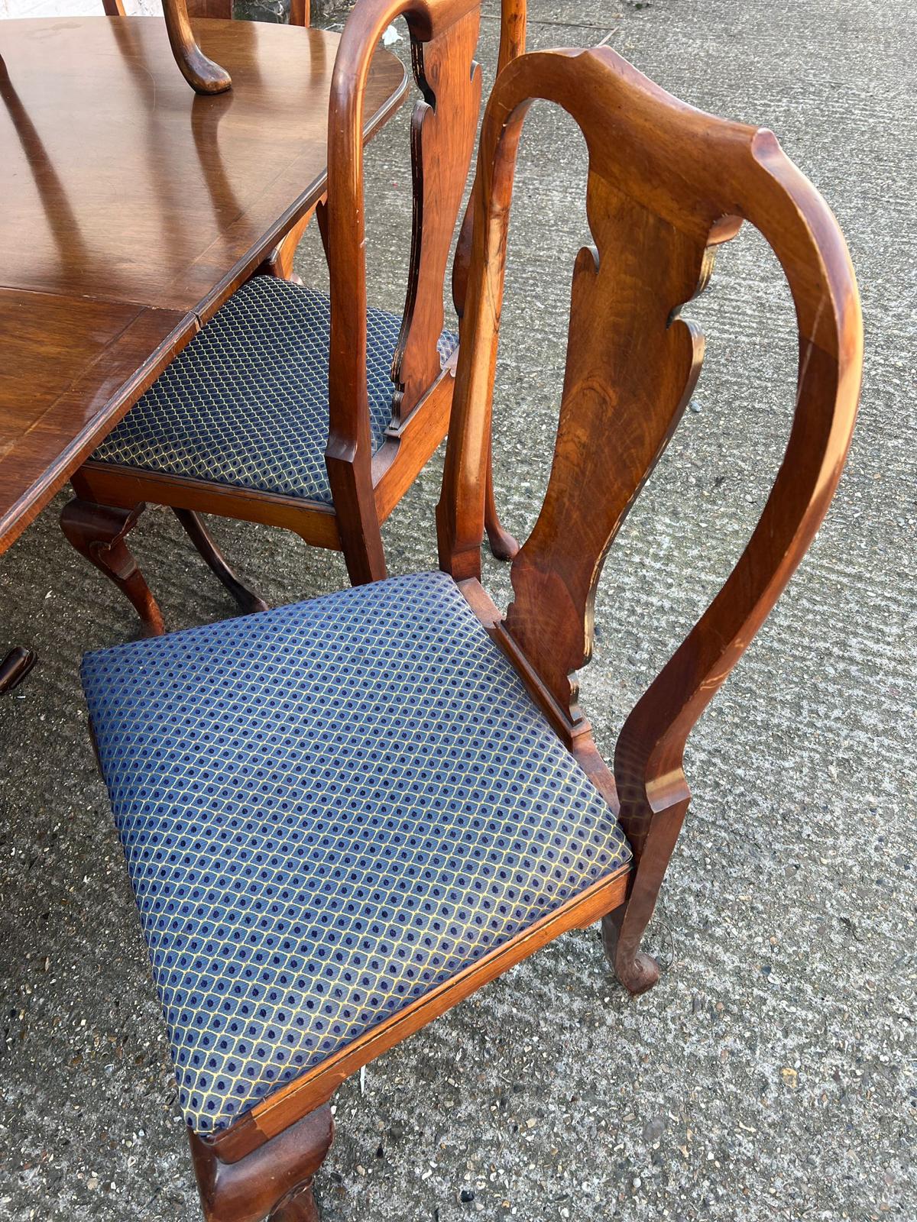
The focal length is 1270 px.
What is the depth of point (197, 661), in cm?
145.8
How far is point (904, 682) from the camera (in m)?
2.05
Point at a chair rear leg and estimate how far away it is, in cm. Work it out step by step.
Position in the image: (641, 904)
Opposite edges: (621, 983), (670, 806)
Size in the image = sqrt((670 - 621)**2 + (983 - 806)**2) = 184 px
Real size ~ 21.3 cm
Depth = focal length * real size / size in the image = 1270 * 21.3 / 184 = 147.0 cm
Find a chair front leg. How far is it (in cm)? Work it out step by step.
Position in the image: (113, 553)
Opposite edges: (77, 496), (163, 632)
Size in the image = sqrt((163 - 77)**2 + (632 - 496)**2) = 161 px
Real size ~ 23.4 cm
Depth = focal length * real size / size in the image = 1270 * 23.4 / 161 = 184.6 cm
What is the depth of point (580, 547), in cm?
127.5
